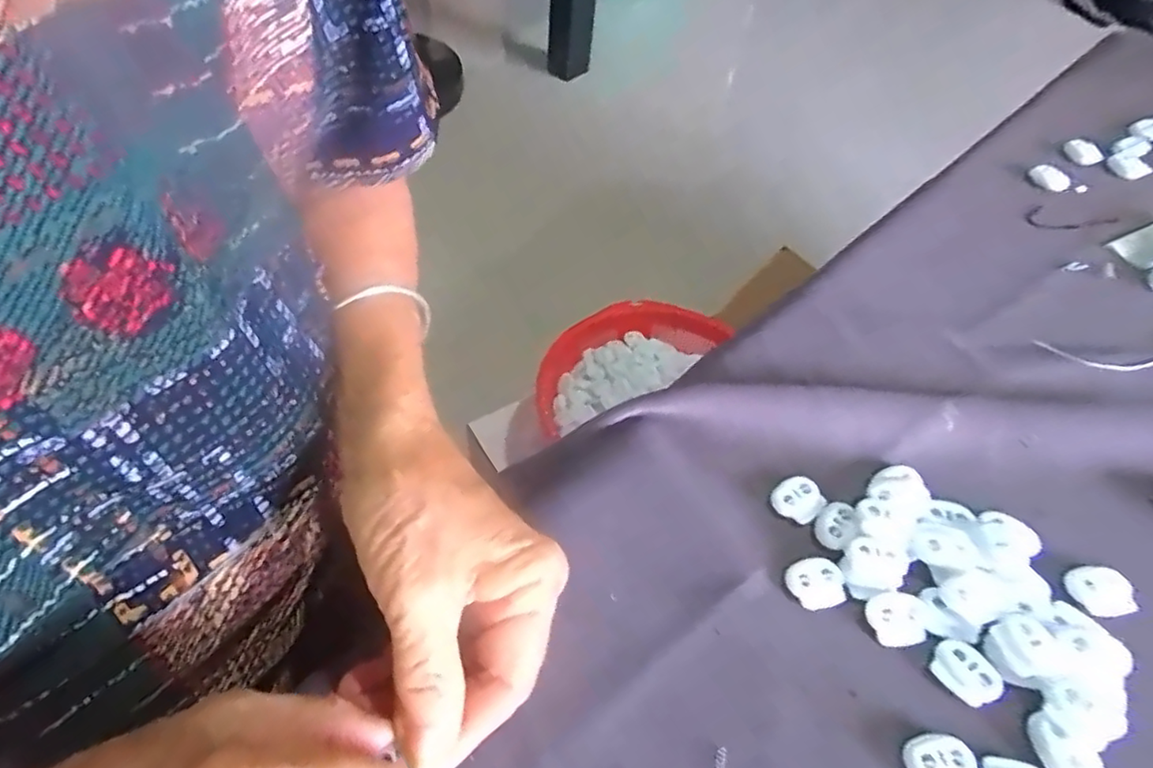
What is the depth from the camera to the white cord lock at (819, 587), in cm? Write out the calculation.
Edges: (783, 581), (845, 581)
Actual size parallel to the image plane ≈ 2.5 cm
Apparent size = 845 - 783 = 62 px
Focal length ≈ 620 px
Distance = focal length × actual size / apparent size = 620 × 2.5 / 62 = 25.0 cm
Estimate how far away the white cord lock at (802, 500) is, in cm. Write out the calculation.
Edges: (778, 484), (816, 517)
Actual size parallel to the image plane ≈ 2.2 cm
Apparent size = √((816 - 778)² + (517 - 484)²) = 50 px
Distance = focal length × actual size / apparent size = 620 × 2.2 / 50 = 27.3 cm
